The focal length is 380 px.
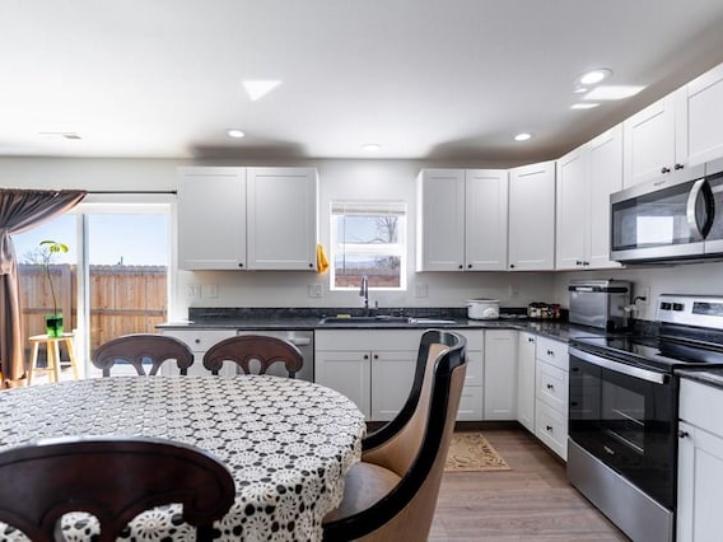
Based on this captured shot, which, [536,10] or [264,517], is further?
[536,10]

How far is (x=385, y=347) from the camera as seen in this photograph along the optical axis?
118 inches

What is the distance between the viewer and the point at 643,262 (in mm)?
2118

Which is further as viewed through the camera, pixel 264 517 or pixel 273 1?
pixel 273 1

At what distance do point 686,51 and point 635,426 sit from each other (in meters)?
1.88

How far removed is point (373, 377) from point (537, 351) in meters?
1.25

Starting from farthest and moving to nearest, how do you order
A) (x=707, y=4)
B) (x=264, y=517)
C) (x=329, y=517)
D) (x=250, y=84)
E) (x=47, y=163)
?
(x=47, y=163) > (x=250, y=84) > (x=707, y=4) > (x=329, y=517) > (x=264, y=517)

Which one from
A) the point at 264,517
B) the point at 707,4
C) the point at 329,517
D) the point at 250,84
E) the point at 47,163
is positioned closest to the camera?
the point at 264,517

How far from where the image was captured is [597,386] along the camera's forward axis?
6.34 feet

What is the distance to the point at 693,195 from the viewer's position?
1674mm

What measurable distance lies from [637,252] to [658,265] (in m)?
0.24

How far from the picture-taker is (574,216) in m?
2.79

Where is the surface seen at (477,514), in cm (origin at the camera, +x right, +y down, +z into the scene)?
(63, 130, 199)

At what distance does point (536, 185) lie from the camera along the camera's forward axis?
10.3ft

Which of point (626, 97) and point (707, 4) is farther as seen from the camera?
point (626, 97)

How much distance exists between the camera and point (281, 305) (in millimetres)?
3662

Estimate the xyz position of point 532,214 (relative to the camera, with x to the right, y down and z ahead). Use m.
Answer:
(1.47, -0.49, 3.16)

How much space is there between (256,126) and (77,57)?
111cm

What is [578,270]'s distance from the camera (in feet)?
9.77

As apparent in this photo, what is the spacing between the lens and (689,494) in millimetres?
1424

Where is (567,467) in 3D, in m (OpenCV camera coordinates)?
(1.28, 1.22, 2.28)

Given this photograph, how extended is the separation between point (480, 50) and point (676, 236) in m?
1.37

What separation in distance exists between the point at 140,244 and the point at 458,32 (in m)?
3.40
